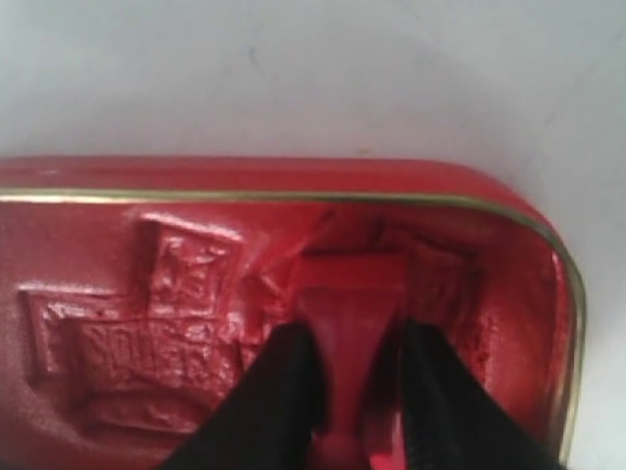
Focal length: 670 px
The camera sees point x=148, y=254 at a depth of 13.6 cm.
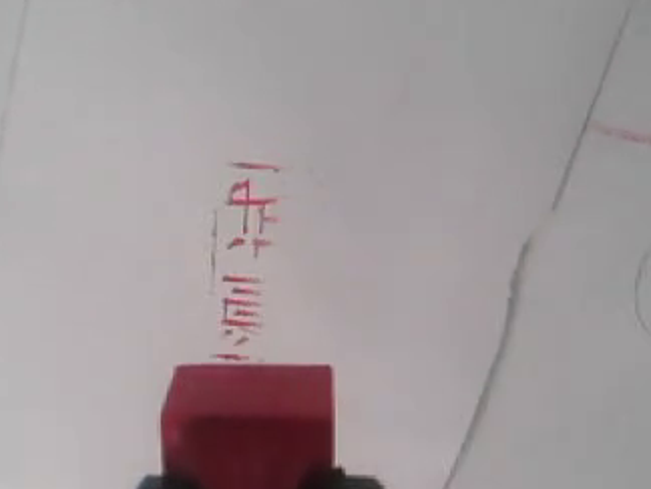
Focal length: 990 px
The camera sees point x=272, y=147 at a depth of 19.3 cm.
